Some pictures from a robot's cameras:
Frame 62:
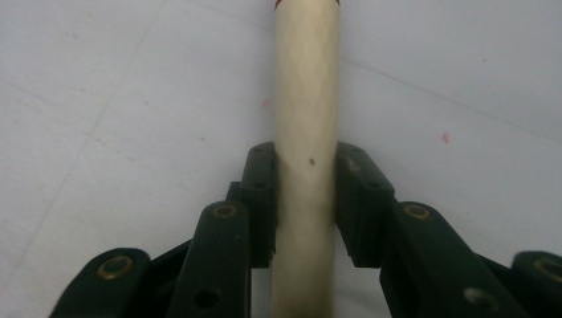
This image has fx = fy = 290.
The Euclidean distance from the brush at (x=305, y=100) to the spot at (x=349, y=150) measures 1 inch.
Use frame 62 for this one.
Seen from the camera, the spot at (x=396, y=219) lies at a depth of 3 inches.
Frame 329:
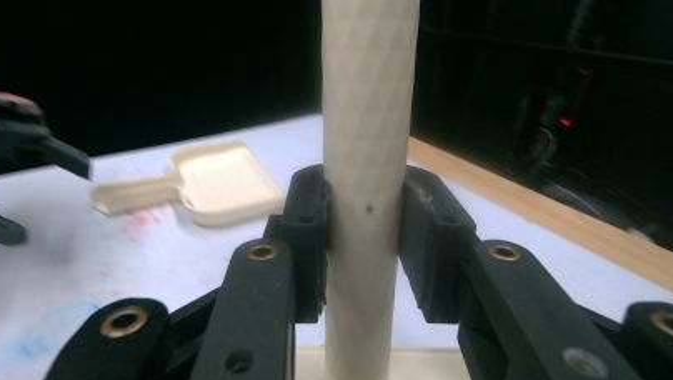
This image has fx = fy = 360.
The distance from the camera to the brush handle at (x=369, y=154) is 3 inches.
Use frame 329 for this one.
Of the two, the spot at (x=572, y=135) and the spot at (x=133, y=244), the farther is the spot at (x=572, y=135).
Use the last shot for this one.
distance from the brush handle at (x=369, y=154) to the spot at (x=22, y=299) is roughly 12 inches
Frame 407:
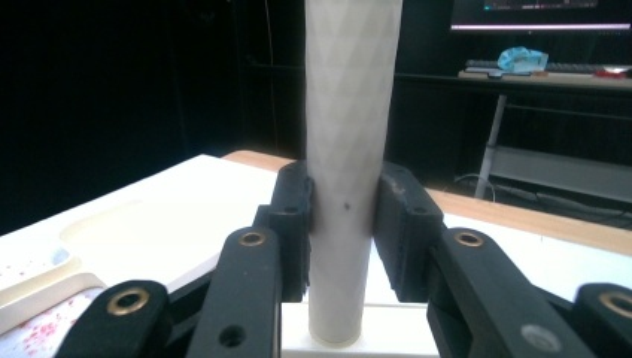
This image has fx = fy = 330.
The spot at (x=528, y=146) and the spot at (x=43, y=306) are 68 inches apart.
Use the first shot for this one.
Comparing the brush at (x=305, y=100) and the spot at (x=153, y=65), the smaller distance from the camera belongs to the brush at (x=305, y=100).
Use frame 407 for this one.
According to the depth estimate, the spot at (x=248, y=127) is 59 inches from the camera.
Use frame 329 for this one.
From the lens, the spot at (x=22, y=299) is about 10 inches away.
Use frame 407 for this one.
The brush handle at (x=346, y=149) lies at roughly 3 inches from the camera.
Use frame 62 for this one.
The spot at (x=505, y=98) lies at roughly 5 inches from the camera.
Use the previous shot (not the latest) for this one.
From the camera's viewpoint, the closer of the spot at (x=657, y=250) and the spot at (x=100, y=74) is the spot at (x=657, y=250).
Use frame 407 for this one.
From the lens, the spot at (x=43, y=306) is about 10 inches away.
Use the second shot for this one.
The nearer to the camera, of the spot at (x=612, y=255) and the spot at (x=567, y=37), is the spot at (x=612, y=255).
